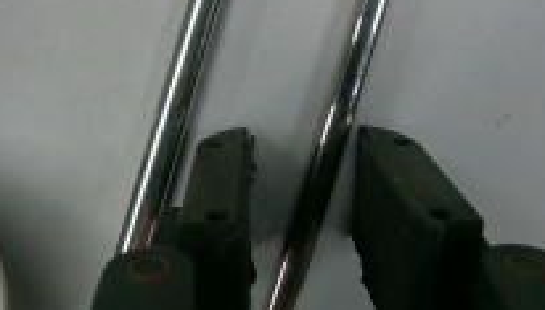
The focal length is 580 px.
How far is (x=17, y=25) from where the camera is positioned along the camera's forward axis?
0.340ft

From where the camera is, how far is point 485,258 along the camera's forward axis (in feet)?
0.23

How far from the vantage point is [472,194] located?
0.12 metres

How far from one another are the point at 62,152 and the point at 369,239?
60 mm

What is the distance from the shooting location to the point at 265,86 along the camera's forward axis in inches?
4.26

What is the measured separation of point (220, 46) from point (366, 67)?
27 mm

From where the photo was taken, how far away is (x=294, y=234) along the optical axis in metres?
0.11

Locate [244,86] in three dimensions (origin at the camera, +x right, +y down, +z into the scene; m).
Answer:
(-0.005, -0.013, 0.108)

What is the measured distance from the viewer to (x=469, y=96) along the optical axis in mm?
110

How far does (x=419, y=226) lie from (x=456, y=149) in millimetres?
45

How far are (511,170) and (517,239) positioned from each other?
0.048 feet

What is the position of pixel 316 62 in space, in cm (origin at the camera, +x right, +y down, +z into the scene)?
(0.8, -1.7, 10.7)

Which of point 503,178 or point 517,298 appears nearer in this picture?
point 517,298

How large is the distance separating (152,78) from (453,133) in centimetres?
5.9

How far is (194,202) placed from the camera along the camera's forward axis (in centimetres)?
7.6

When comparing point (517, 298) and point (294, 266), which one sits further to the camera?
point (294, 266)

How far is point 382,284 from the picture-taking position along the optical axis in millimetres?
86

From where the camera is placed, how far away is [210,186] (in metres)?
0.08

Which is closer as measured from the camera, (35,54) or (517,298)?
(517,298)

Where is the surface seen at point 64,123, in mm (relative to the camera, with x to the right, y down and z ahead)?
(-40, -6, 108)

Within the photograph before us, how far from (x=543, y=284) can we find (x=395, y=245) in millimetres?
20
